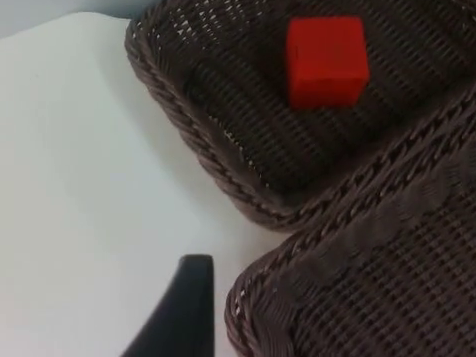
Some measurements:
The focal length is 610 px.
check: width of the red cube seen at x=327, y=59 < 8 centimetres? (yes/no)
Yes
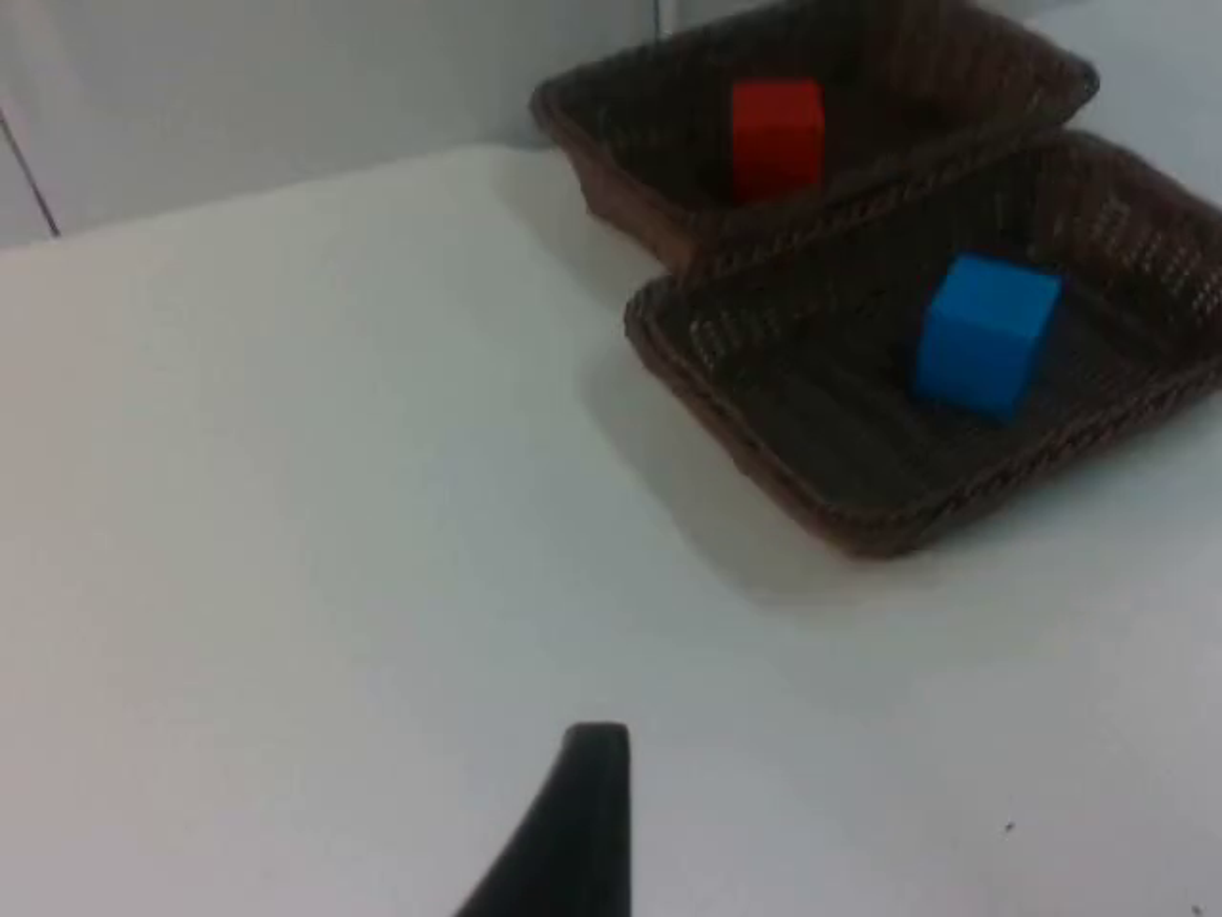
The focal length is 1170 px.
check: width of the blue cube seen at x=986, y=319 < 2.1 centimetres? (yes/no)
No
